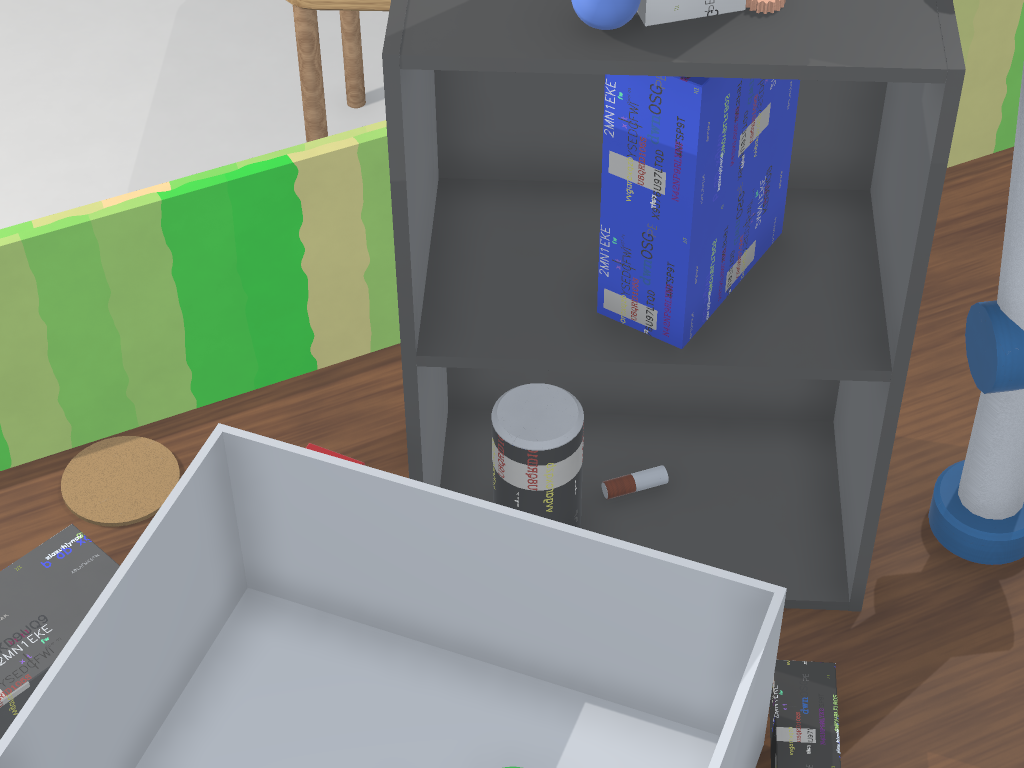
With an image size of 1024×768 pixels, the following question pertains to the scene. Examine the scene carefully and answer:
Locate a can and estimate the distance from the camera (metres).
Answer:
(539,452), 1.370 metres

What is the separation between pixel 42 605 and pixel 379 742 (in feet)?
0.825

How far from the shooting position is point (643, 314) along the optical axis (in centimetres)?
126.9

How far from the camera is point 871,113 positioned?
4.381ft

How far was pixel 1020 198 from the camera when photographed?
1275 mm

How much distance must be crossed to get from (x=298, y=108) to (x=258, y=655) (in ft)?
5.284

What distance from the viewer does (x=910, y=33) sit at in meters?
1.111

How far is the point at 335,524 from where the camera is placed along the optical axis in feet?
4.422

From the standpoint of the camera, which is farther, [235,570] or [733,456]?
[733,456]

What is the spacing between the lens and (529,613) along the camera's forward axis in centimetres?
133.3

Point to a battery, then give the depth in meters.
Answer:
(635, 482), 1.488 meters

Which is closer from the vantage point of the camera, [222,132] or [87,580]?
[87,580]

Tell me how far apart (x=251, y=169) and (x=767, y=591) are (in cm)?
59.5

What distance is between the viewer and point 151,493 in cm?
150.7

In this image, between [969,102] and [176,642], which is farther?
[969,102]

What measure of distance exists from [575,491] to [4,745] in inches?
18.16

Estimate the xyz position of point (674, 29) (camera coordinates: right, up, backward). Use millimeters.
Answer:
(93, 203, -1116)

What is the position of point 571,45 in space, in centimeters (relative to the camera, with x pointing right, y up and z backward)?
(3.4, 19.2, -110.5)

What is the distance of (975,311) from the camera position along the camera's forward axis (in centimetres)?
134.8
